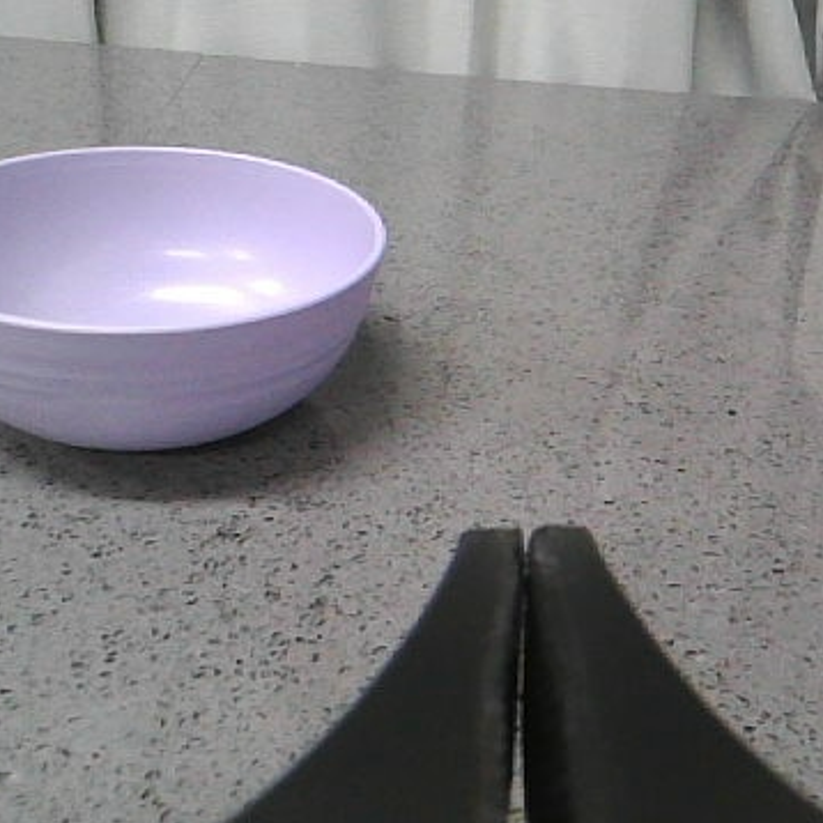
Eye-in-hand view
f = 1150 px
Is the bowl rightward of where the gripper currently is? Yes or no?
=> no
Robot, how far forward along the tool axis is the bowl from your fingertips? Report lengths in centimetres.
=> Around 25.0 cm to go.
